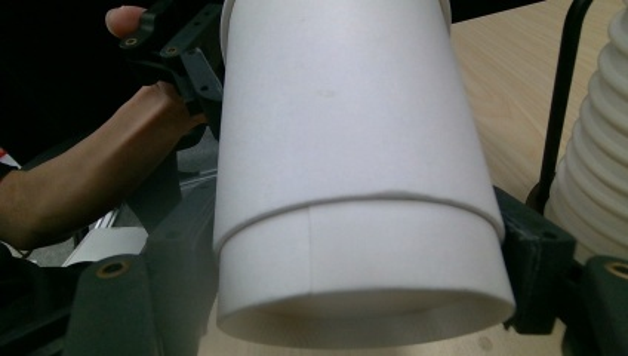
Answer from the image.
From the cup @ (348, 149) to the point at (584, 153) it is 141 mm.
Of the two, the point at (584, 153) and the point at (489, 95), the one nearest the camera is the point at (584, 153).
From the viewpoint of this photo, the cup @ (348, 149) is 54 mm away.
